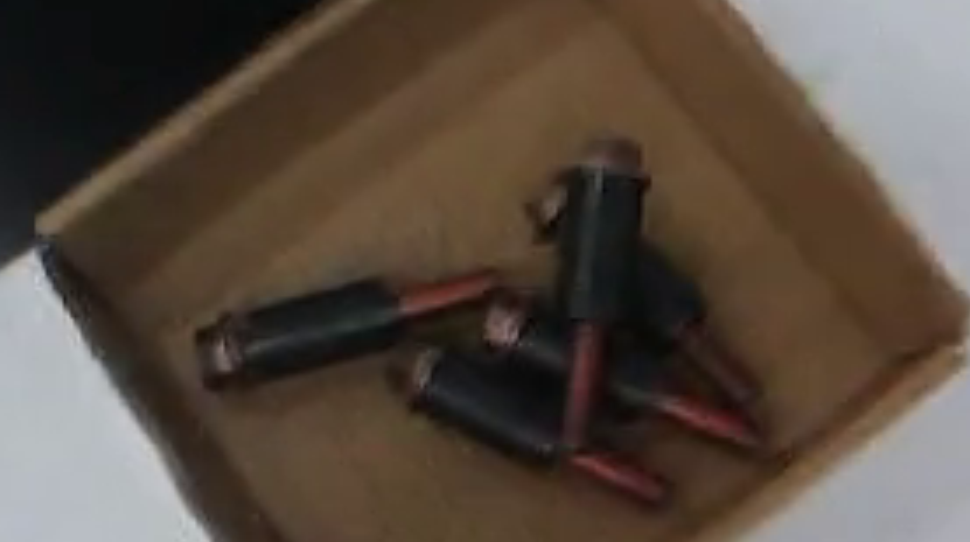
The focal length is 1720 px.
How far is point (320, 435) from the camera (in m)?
0.409
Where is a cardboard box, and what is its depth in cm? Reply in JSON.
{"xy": [379, 145], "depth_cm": 42.4}
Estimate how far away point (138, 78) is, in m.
0.428
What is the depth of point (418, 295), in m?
0.401
